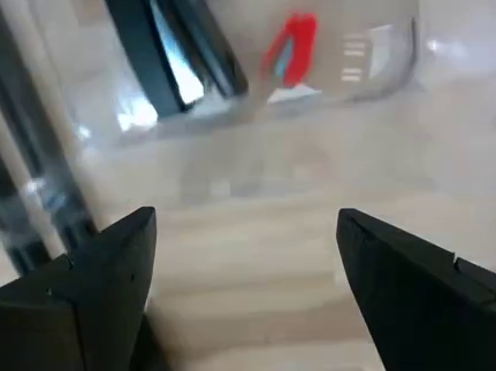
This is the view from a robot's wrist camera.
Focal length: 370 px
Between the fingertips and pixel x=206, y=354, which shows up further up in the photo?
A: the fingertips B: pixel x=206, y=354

A

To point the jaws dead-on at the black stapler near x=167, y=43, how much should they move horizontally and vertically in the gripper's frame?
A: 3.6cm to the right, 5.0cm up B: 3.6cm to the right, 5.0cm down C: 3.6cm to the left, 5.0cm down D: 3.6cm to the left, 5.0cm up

D

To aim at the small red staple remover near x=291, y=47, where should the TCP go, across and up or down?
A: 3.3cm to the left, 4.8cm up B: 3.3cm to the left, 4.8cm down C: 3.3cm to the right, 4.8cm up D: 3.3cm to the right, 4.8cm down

C

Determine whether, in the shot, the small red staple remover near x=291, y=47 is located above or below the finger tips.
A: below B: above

B

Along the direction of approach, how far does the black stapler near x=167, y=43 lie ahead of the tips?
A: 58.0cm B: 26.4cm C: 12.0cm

C

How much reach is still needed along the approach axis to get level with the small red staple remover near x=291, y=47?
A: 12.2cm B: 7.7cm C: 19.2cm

A

